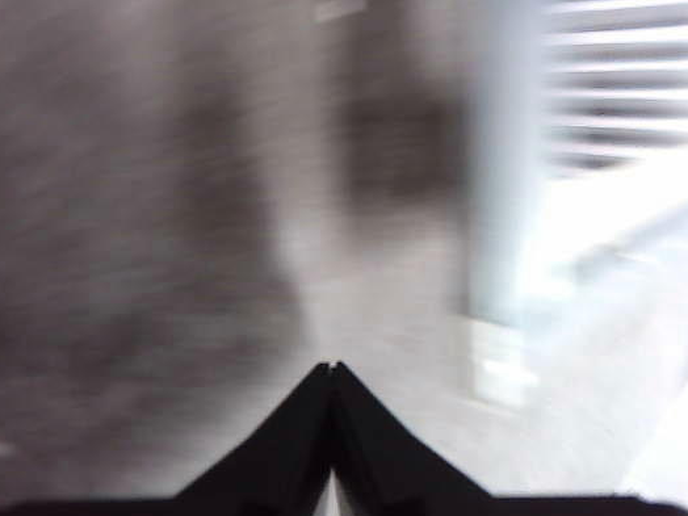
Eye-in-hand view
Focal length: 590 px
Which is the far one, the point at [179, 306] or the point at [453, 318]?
The point at [453, 318], it's more distant.

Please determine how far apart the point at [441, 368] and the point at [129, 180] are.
Straight line: 12.7 centimetres.

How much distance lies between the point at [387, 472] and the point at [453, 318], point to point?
I'd say 11.4 centimetres.

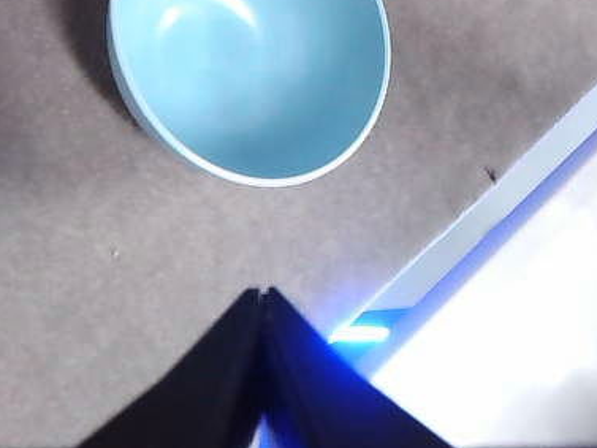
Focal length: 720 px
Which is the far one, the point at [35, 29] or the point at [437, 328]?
The point at [437, 328], it's more distant.

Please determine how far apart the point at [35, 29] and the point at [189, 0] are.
Straight line: 6.7 centimetres.

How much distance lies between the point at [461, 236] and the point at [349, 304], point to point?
I'd say 8.1 centimetres.

